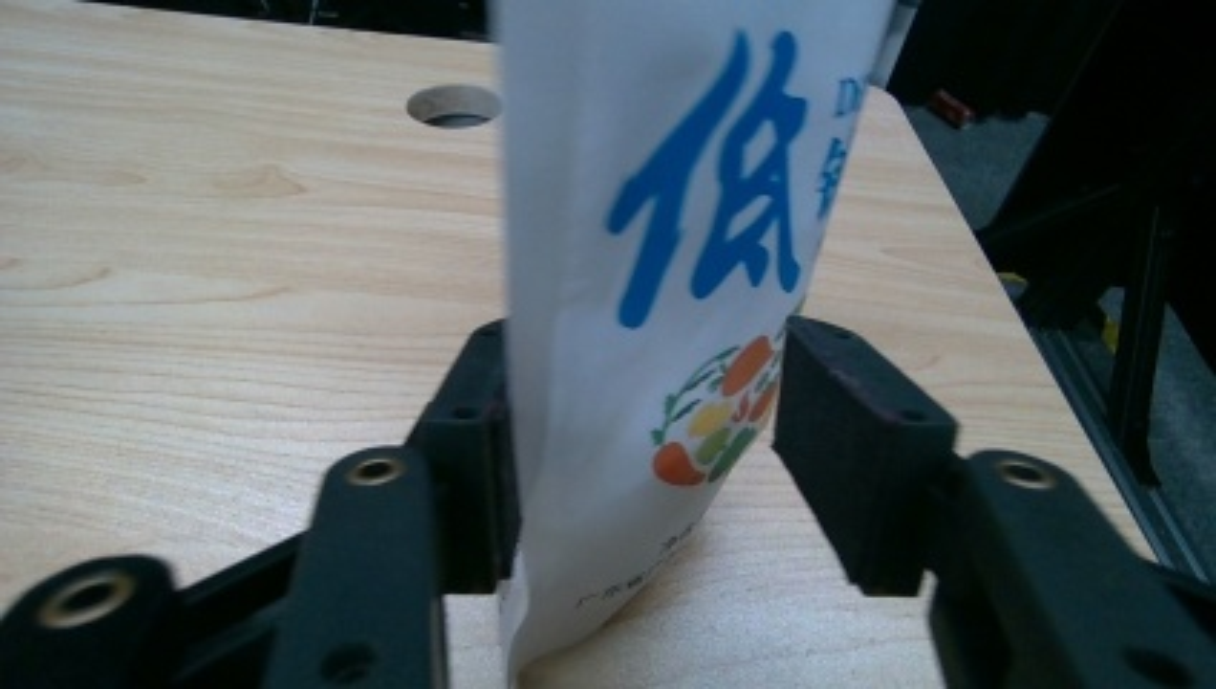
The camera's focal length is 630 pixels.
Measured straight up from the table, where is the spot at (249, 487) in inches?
0.0
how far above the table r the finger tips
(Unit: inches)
2.8
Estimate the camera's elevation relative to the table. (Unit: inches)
6.2
